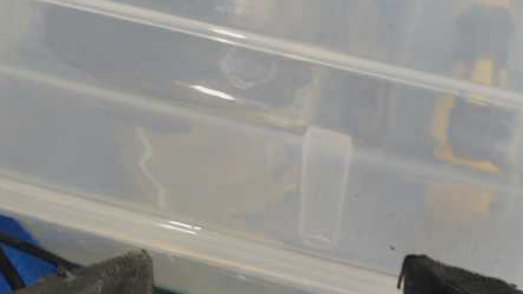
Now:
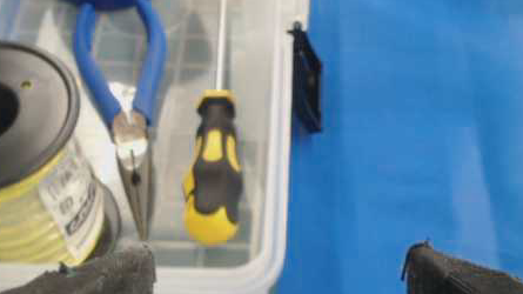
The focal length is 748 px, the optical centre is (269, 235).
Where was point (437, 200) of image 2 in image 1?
out of view
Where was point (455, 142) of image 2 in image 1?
out of view
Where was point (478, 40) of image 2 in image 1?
out of view
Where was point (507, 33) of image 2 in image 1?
out of view
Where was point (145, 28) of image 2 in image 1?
out of view
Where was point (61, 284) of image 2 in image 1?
on the gripper
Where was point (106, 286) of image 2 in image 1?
on the gripper
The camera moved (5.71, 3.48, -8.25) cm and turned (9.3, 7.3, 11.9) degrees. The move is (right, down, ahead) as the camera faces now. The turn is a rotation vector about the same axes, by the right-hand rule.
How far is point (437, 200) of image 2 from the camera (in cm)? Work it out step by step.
Same point in image 1: out of view, so can't triangulate
Estimated depth ≈ 37.3 cm
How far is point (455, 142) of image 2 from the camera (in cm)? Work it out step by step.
Same point in image 1: out of view, so can't triangulate
Estimated depth ≈ 39.3 cm
